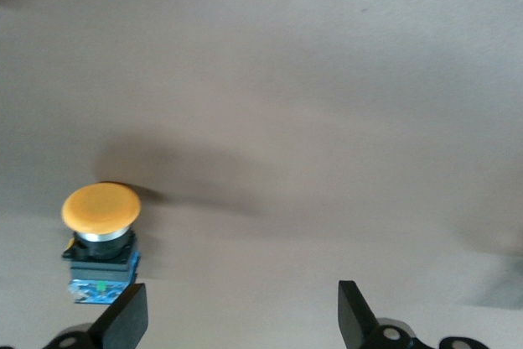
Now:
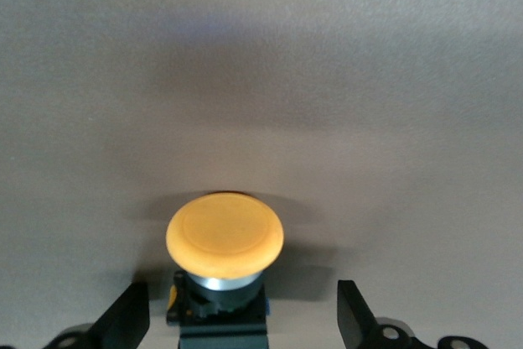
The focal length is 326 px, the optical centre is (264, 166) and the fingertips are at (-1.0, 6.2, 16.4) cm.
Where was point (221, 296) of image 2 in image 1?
[94, 245]
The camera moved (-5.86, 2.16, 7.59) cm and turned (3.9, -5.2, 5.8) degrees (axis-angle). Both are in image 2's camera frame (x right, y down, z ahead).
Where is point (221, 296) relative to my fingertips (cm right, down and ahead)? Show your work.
Same point in image 1: (94, 245)
Lens distortion: small
Without the rotation = (94, 245) rotated by (-3.9, 5.2, -5.8) degrees = (137, 280)
Parallax in x = 137 - 221 = -84 px
Pixels from centre = 137 - 264 = -127 px
Depth = (focal length × move right - pixels from centre × move ahead) / parallax = (326 × (-5.86) - (-127) × 7.59) / (-84) = (-1910.36 - (-963.93)) / (-84) = -946.43 / (-84) = 11.3 cm
Right of the camera = (x - centre x) × depth / focal length = (221 - 264) × 11.3 / 326 = -1.5 cm
Down from the camera = (y - centre y) × depth / focal length = (296 - 166) × 11.3 / 326 = 4.5 cm
Offset = (right, down, depth) - fingertips = (-1.5, 4.5, 11.3) - (-1.0, 6.2, 16.4) = (-0.5, -1.7, -5.1) cm
Between the fingers? no
